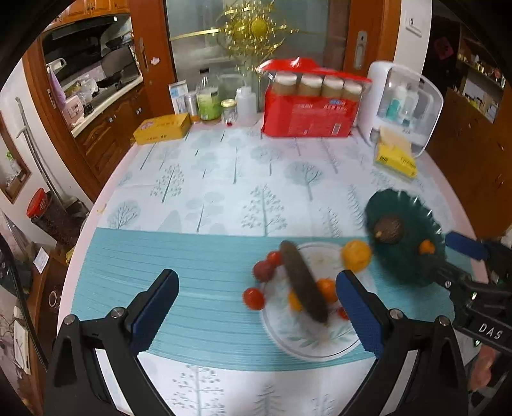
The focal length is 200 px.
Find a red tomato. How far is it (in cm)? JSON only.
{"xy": [253, 298], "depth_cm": 25.8}
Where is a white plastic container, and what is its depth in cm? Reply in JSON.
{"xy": [246, 99], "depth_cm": 50.6}
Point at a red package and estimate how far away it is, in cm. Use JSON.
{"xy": [290, 116], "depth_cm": 46.1}
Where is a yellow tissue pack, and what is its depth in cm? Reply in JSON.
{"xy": [393, 153], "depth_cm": 41.9}
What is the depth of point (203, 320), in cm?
26.3
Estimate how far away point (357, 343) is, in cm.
23.1
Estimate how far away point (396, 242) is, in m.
0.295
